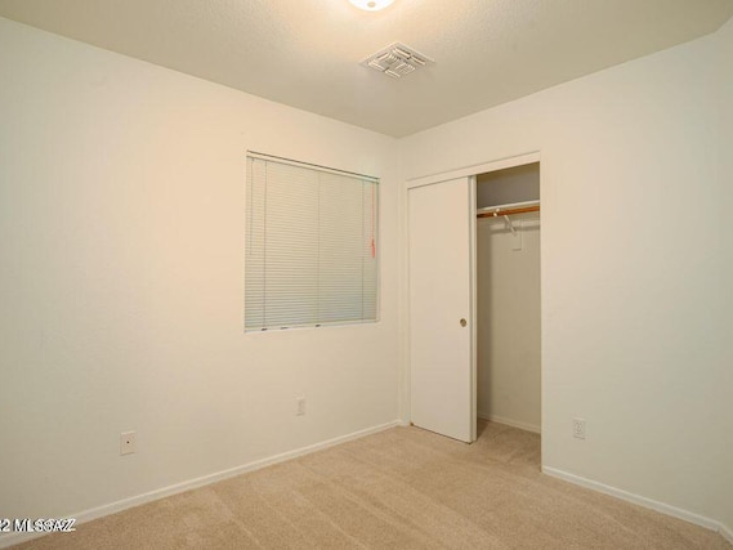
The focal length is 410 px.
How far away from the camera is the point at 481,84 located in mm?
2746

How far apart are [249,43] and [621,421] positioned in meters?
3.09

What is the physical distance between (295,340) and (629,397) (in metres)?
2.23

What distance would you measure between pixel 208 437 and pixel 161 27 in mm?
2388

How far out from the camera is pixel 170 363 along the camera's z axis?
2546 mm

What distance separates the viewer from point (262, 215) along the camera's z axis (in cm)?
298

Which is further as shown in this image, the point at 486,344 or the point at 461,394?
the point at 486,344

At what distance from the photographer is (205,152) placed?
107 inches

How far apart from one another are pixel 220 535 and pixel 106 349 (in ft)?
3.87

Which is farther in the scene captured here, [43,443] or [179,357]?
[179,357]

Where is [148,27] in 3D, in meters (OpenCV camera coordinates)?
(-1.13, -1.28, 2.15)

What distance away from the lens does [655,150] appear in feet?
7.70

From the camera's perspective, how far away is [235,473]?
9.08 feet

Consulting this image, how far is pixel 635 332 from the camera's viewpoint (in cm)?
241

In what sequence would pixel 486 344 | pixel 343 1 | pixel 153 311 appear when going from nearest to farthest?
pixel 343 1, pixel 153 311, pixel 486 344

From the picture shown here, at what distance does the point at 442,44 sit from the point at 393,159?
161cm

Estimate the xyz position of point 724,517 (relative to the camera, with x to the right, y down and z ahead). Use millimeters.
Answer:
(1823, 1232, 2048)

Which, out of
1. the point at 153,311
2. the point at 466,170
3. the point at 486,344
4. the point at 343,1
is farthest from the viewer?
the point at 486,344

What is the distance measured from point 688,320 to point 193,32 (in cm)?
309

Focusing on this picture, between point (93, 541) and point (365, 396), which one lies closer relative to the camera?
point (93, 541)

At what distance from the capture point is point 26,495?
2.10 m

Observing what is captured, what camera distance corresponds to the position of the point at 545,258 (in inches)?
111

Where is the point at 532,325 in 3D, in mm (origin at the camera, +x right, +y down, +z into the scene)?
(1519, 458, 3711)
